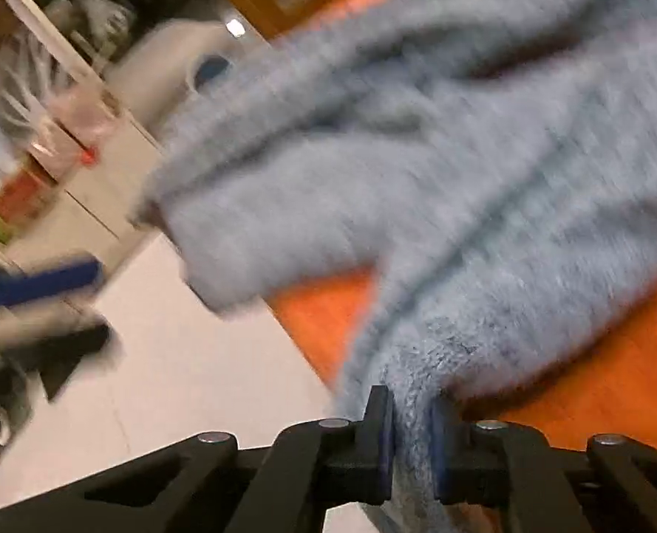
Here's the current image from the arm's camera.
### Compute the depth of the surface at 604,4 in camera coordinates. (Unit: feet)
~1.0 ft

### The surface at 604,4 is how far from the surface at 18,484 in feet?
~7.6 ft

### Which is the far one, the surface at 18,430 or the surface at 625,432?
the surface at 18,430

